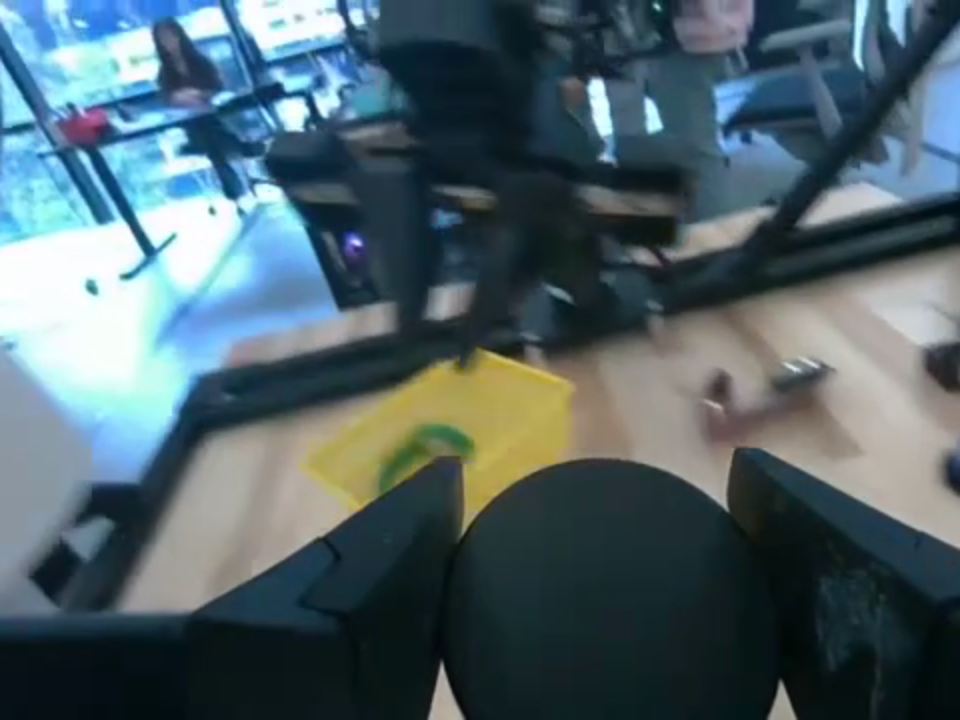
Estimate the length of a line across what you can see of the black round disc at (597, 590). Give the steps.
Real span ≈ 4.2 cm
Endpoints: (449, 590), (767, 590)
Span in pixels = 767 - 449 = 318 px
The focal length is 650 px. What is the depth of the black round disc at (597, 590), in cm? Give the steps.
Distance = focal length * real span / span in pixels = 650 * 4.2 / 318 = 8.6 cm
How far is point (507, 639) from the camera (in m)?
0.080
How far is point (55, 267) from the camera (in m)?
3.850
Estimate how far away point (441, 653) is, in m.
0.085
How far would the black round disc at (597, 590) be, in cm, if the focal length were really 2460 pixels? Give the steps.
Distance = focal length * real span / span in pixels = 2460 * 4.2 / 318 = 32.5 cm
